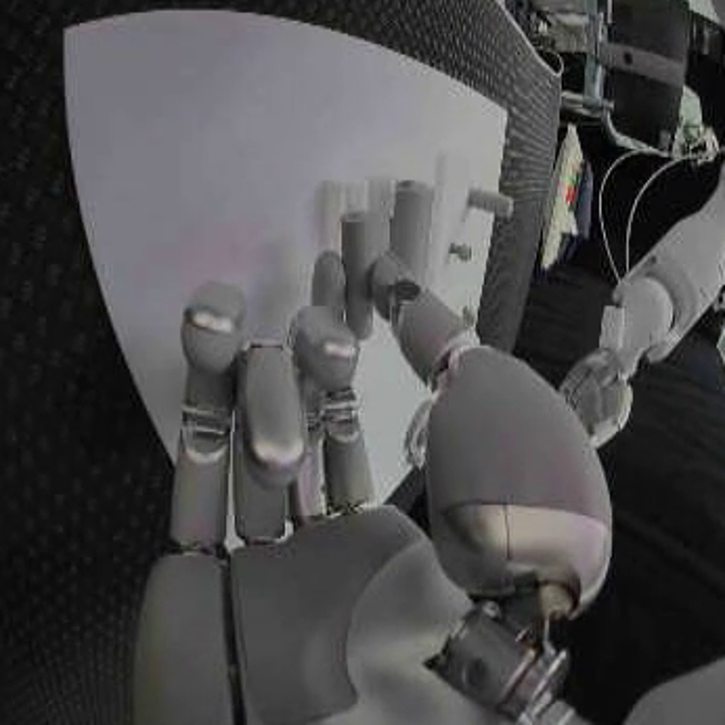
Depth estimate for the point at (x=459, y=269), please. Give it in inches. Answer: 11.4 inches
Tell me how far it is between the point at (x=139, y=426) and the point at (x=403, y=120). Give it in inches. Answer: 8.3 inches
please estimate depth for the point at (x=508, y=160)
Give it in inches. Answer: 12.2 inches
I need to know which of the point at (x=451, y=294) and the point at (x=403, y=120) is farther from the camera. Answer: The point at (x=451, y=294)
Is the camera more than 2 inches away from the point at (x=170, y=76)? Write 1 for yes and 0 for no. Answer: 1
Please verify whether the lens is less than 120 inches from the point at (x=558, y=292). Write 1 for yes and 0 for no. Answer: 1
